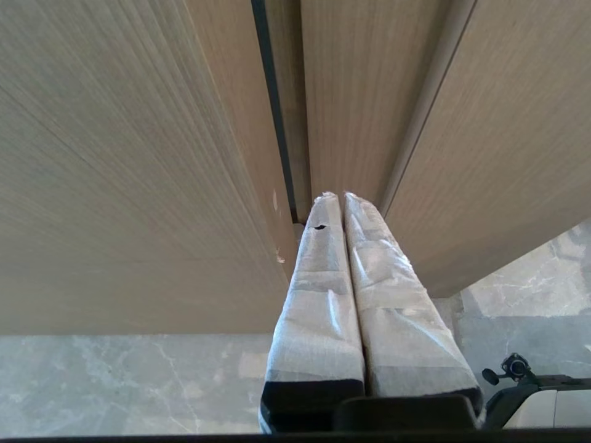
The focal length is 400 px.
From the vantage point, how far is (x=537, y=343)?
652 mm

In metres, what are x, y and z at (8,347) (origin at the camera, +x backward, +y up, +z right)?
(-0.700, -0.218, -0.492)

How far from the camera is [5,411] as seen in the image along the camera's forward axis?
66.2 centimetres

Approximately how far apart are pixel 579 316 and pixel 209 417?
63.7cm

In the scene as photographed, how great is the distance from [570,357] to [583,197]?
1.598ft

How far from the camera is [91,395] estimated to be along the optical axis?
66.3cm

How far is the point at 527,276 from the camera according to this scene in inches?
27.47

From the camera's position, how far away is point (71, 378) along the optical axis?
0.68 metres

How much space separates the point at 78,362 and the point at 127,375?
0.295ft

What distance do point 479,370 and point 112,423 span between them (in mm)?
598

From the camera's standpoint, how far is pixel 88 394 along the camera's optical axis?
66.4 cm

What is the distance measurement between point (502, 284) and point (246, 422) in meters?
0.49

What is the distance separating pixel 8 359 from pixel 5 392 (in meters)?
0.05

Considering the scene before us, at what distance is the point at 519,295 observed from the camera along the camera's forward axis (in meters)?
0.69

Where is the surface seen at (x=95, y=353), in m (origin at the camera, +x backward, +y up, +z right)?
(-0.688, -0.224, -0.339)

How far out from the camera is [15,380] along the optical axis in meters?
0.68

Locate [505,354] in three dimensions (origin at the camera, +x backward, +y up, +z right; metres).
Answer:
(-0.649, -0.220, 0.346)

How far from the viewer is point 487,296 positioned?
0.69m
